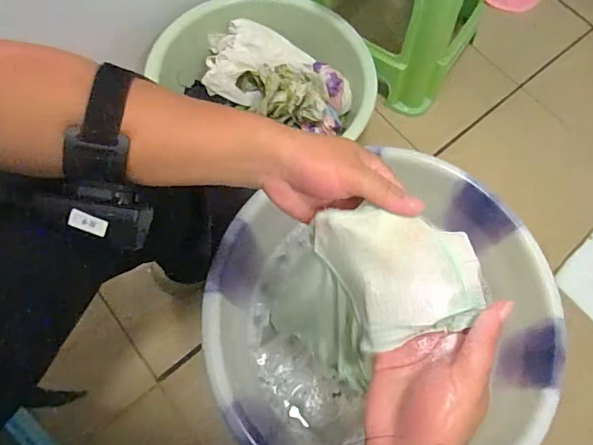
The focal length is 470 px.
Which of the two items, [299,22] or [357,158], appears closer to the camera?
[357,158]

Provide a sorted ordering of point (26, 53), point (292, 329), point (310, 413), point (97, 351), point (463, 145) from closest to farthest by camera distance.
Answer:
point (26, 53), point (292, 329), point (310, 413), point (97, 351), point (463, 145)

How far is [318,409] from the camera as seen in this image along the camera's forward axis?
0.68 m

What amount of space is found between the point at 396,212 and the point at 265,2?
670 millimetres

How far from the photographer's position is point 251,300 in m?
0.71

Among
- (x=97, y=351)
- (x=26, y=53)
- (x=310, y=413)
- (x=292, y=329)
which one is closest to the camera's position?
(x=26, y=53)

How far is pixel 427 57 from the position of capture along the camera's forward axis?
805 millimetres

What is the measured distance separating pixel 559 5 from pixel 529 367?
0.85 meters

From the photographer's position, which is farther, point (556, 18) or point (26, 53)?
point (556, 18)

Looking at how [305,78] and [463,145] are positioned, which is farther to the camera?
[463,145]

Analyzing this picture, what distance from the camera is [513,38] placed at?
953mm

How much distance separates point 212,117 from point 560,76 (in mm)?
915

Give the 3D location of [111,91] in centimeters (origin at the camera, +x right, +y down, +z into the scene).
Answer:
(-11.1, -8.1, 29.1)

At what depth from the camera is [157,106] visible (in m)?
0.30

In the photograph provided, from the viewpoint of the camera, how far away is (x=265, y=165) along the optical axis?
0.31 metres

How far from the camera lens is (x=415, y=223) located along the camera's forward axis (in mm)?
300

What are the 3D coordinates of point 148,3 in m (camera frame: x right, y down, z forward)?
(-0.273, -0.411, 0.865)

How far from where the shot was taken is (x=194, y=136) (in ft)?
1.01

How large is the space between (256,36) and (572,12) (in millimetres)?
743

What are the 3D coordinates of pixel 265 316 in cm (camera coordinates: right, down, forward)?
(-4.3, 13.7, 73.4)

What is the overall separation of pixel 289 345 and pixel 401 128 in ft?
1.52

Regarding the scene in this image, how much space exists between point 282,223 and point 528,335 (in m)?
0.39

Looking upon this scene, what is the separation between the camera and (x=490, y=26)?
95.6 centimetres
